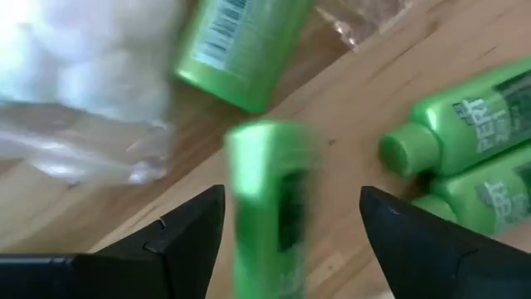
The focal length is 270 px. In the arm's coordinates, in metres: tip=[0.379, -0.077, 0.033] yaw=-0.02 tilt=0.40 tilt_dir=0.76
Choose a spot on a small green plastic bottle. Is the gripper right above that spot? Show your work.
Small green plastic bottle: at (270, 207)
Going straight down, the gripper lands at: (292, 198)
Offset right in the picture ≈ -0.012 m
Offset up in the picture ≈ 0.000 m
Picture right, in the arm's axes = (cos(yaw), sin(yaw)) = (cos(-0.02), sin(-0.02)) = (1.000, -0.020)
Picture up, in the arm's axes = (-sin(yaw), cos(yaw)) = (0.020, 1.000)
Move = offset right × picture right + offset up × picture up = -0.012 × (1.000, -0.020) + 0.000 × (0.020, 1.000) = (-0.012, 0.000) m
Goal = tip + move = (0.379, -0.077) + (-0.012, 0.000) = (0.367, -0.077) m
Distance to move = √((-0.012)² + 0.000²) = 0.012 m
Lined up (within 0.02 m)? 0.012 < 0.02, so yes
